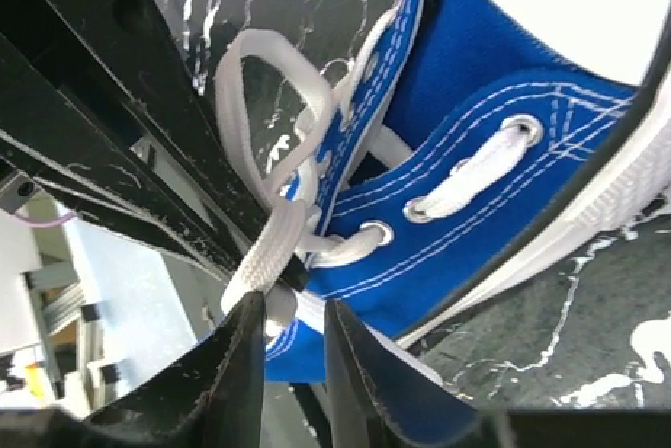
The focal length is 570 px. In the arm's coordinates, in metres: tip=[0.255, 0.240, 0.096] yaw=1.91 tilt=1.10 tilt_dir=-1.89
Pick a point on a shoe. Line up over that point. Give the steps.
Shoe: at (562, 45)
Where the gripper would land: (413, 275)
Offset right in the image ≈ 0.041 m
Offset up in the image ≈ 0.064 m
Image right, in the arm's axes = (cos(yaw), sin(yaw)) = (cos(1.91), sin(1.91)) = (-0.333, 0.943)
Image up, in the arm's axes = (-sin(yaw), cos(yaw)) = (-0.943, -0.333)
Move = offset right · image right + offset up · image up = 0.041 · (-0.333, 0.943) + 0.064 · (-0.943, -0.333) = (-0.074, 0.017) m
New position = tip + move = (0.255, 0.240) + (-0.074, 0.017) = (0.181, 0.257) m
Length of the move = √((-0.074)² + 0.017²) = 0.076 m
Already lined up (within 0.02 m)? 0.076 ≥ 0.02, so no
